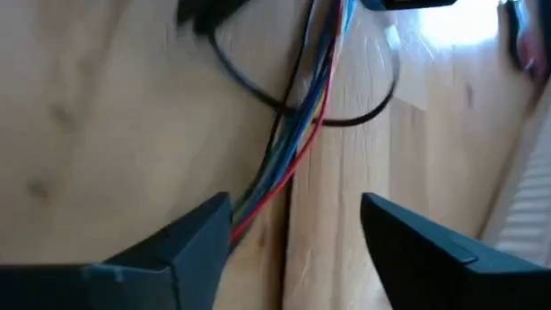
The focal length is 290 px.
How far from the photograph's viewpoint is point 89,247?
101 mm

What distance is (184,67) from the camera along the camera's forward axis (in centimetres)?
13.1

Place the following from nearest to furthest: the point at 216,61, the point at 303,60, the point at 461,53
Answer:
the point at 216,61 < the point at 303,60 < the point at 461,53

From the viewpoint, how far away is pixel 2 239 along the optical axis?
90mm

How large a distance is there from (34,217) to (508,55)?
45.0 centimetres

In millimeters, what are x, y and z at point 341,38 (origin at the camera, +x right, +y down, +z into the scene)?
(43, -76, 189)

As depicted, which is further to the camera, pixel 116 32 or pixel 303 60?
pixel 303 60

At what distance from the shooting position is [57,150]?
0.101m

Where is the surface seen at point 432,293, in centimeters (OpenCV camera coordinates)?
(3.6, 3.2, 6.7)

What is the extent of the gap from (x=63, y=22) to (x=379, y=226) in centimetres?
13.5

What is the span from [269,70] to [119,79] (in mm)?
73

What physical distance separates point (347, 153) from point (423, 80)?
0.111 meters

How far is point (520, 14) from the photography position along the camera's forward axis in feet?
1.172

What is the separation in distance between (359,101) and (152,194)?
138mm

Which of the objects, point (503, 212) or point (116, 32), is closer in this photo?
point (116, 32)

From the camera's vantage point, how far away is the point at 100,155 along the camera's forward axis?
0.353 feet

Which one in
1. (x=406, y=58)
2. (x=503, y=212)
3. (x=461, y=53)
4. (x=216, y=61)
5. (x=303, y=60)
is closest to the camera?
(x=216, y=61)

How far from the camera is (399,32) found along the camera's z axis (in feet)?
0.747

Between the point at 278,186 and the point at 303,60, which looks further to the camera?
the point at 303,60

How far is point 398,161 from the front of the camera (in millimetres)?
203

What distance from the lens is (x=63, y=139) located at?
102mm

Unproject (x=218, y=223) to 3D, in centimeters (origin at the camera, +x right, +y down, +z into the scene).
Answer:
(-1.6, 2.0, 8.4)

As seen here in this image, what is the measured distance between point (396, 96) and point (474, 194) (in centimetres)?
12.0
